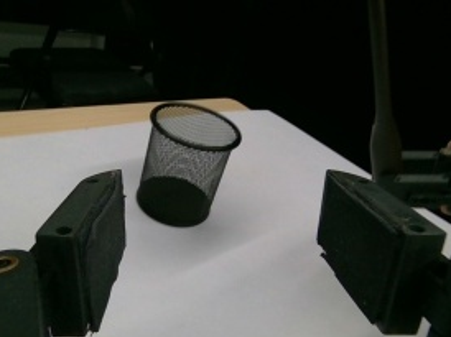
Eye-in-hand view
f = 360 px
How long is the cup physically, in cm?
12.8cm
